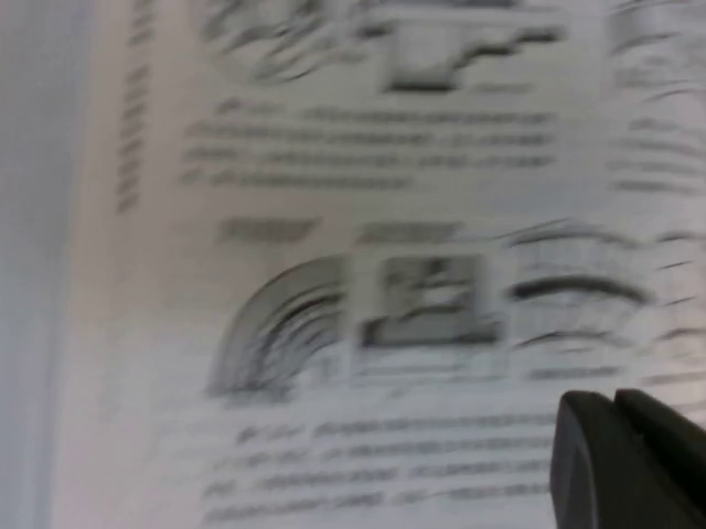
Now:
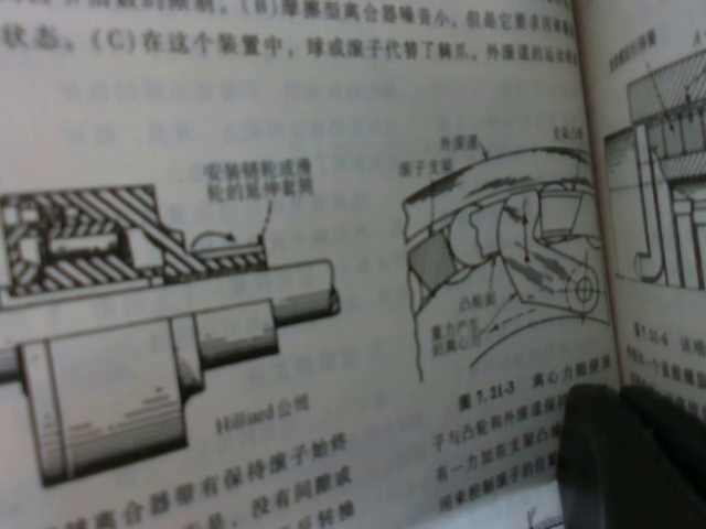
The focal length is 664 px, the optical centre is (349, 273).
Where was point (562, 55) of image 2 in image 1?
out of view
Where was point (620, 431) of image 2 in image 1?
on the gripper
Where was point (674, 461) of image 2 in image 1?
on the gripper
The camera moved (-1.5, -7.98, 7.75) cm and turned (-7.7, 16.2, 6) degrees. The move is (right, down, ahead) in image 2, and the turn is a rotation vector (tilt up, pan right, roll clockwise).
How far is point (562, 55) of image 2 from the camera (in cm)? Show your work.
Same point in image 1: out of view, so can't triangulate
Depth by eye: about 14.4 cm
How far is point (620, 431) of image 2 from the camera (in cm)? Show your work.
Same point in image 1: it moves with the camera, so can't triangulate
Depth by eye: about 9.4 cm
